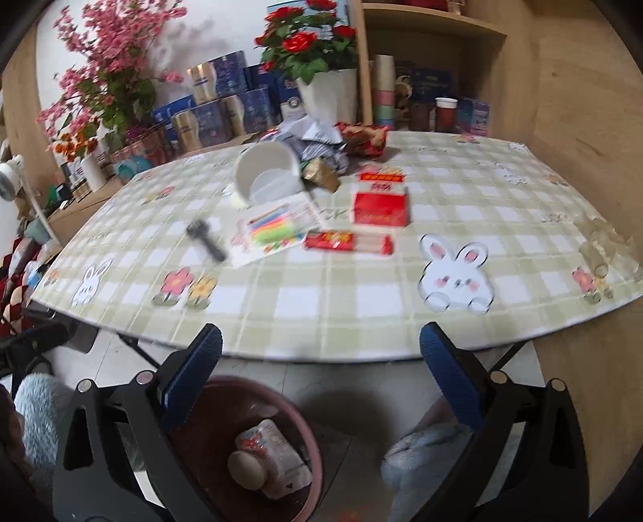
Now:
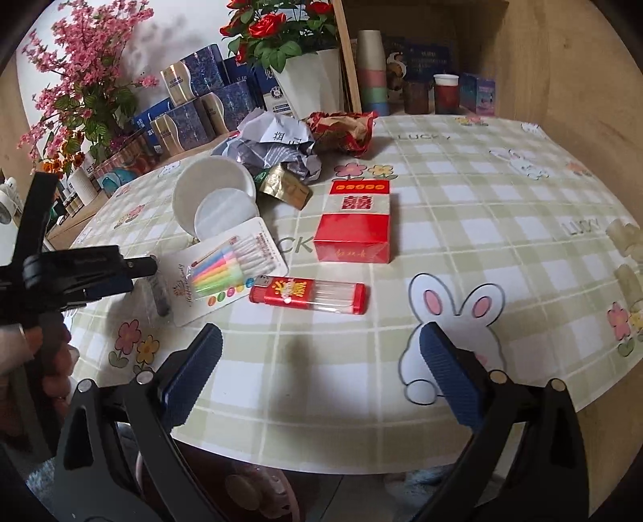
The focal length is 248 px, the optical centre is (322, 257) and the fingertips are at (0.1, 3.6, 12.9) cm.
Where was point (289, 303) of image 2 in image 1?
[336, 247]
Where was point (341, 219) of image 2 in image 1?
[371, 196]
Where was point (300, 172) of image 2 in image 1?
[333, 165]
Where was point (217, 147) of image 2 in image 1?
[264, 139]
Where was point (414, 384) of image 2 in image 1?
[431, 296]
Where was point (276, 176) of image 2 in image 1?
[316, 166]
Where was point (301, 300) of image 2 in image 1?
[345, 245]
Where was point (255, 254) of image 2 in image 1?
[305, 217]
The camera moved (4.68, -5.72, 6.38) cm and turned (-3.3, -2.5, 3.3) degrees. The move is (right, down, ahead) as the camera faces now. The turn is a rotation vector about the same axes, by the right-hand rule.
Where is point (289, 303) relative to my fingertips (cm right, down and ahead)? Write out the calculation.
Same point in image 1: (336, 247)
Lens distortion: small
Without the rotation = (336, 247) rotated by (3.3, 2.5, -3.3) degrees = (346, 231)
Shift in y = 231 - 303 = -72 px
Pixels from centre = 231 - 257 = -26 px
Depth = (focal length * move down - pixels from centre * move ahead) / shift = (248 * (-5.72) - (-26) * 6.38) / (-72) = (-1418.56 - (-165.88)) / (-72) = -1252.68 / (-72) = 17.4 cm
Right of the camera = (x - centre x) * depth / focal length = (289 - 322) * 17.4 / 248 = -2.3 cm
Down from the camera = (y - centre y) * depth / focal length = (303 - 257) * 17.4 / 248 = 3.2 cm
Offset = (right, down, depth) - fingertips = (-2.3, 3.2, 17.4) - (0.1, 3.6, 12.9) = (-2.4, -0.4, 4.5) cm
Is that point where the fingertips would close? no
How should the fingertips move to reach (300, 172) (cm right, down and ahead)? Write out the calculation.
Same point in image 1: (333, 165)
Lens distortion: small
Without the rotation = (333, 165) rotated by (3.3, 2.5, -3.3) degrees = (338, 147)
Shift in x = 338 - 300 = 38 px
Pixels from centre = 338 - 322 = 16 px
Depth = (focal length * move right - pixels from centre * move ahead) / shift = (248 * 4.68 - 16 * 6.38) / 38 = (1160.64 - 102.08) / 38 = 1058.56 / 38 = 27.9 cm
Right of the camera ≈ -2.6 cm
Down from the camera ≈ -10.0 cm
Offset = (right, down, depth) - fingertips = (-2.6, -10.0, 27.9) - (0.1, 3.6, 12.9) = (-2.7, -13.6, 15.0) cm
Is that point where the fingertips would close? no
